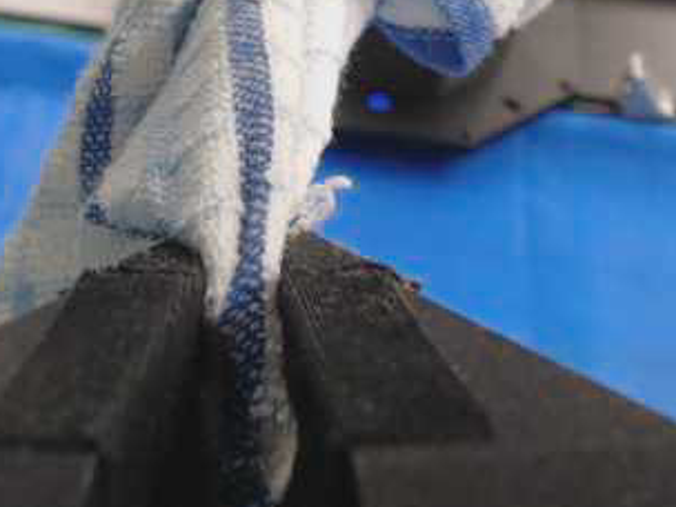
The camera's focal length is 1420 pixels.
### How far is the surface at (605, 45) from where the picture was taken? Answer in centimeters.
68.3 centimeters

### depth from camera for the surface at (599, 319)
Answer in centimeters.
13.9 centimeters

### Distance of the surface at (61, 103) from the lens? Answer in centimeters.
62.1 centimeters

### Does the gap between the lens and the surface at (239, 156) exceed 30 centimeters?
no

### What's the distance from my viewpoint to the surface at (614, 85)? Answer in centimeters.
66.6 centimeters

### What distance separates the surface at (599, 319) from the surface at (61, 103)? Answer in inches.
20.1 inches

